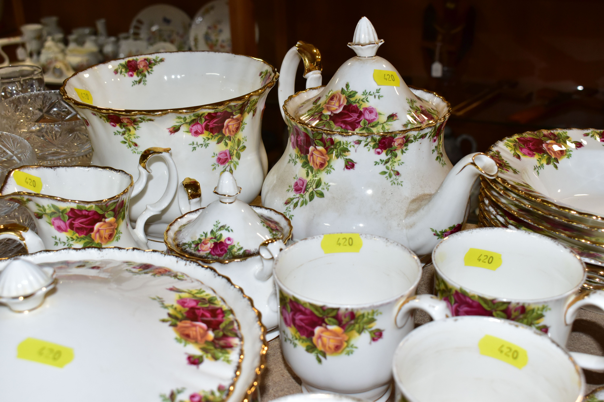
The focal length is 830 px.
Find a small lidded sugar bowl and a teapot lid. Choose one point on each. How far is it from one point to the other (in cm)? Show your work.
Small lidded sugar bowl: at (235, 244), depth ≈ 71.7 cm
Teapot lid: at (366, 94), depth ≈ 77.2 cm
Gap in the image plane ≈ 18.0 cm
Depth gap = 77.2 − 71.7 = 5.5 cm
Distance = √(gap in the image plane² + depth gap²) = √(18.0² + 5.5²) = 18.8 cm
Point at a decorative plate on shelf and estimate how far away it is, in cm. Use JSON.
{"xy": [162, 26], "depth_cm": 167.6}
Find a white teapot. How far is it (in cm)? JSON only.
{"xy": [368, 152], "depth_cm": 74.2}
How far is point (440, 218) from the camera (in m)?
0.733
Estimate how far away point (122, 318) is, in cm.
58.4
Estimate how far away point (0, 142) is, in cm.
88.7
